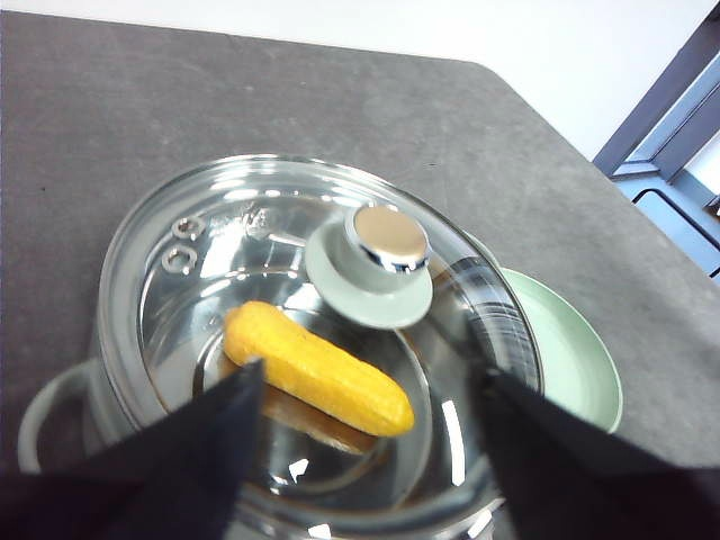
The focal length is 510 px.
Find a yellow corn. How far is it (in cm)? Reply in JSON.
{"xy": [266, 338], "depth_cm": 31.2}
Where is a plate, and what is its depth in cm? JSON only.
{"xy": [578, 366], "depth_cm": 52.8}
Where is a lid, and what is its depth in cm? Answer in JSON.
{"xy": [316, 239], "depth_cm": 26.7}
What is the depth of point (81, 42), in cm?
59.2
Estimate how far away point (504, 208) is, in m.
0.69
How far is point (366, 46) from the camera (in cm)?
87.1
